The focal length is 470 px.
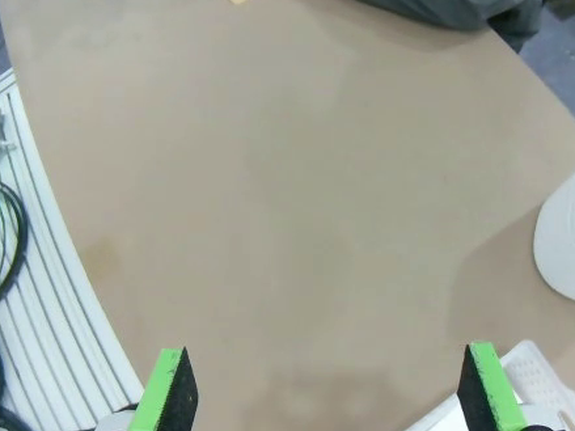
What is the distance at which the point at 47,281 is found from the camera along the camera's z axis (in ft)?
2.12

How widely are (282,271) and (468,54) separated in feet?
1.20

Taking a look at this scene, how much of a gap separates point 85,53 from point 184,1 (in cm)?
15.5

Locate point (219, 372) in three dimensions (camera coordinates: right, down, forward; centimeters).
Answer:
(-6.9, 15.4, 44.9)

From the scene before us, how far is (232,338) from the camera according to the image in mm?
460

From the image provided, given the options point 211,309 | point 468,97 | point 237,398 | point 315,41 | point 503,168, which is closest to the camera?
point 237,398

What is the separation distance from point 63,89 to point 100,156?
13.2 centimetres

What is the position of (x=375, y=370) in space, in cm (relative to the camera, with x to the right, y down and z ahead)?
(8.3, 15.0, 44.0)

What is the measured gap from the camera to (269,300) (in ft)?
1.54

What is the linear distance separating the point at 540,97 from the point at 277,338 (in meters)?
0.44

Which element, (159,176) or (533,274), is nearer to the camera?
(533,274)

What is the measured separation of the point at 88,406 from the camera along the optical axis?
1.893 feet

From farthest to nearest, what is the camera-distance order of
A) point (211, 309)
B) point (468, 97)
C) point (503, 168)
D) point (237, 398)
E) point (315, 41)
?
point (315, 41), point (468, 97), point (503, 168), point (211, 309), point (237, 398)

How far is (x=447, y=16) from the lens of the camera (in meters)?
0.55

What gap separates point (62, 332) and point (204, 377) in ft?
0.97

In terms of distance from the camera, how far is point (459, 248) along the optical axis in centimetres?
47.5

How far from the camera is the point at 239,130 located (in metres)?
0.54

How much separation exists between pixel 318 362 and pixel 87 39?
20.91 inches

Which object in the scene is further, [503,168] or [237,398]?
[503,168]

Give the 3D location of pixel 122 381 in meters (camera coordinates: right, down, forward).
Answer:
(-0.225, 0.220, 0.587)

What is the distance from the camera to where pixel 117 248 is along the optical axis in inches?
19.68

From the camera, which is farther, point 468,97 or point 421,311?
point 468,97

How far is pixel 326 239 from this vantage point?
0.49m
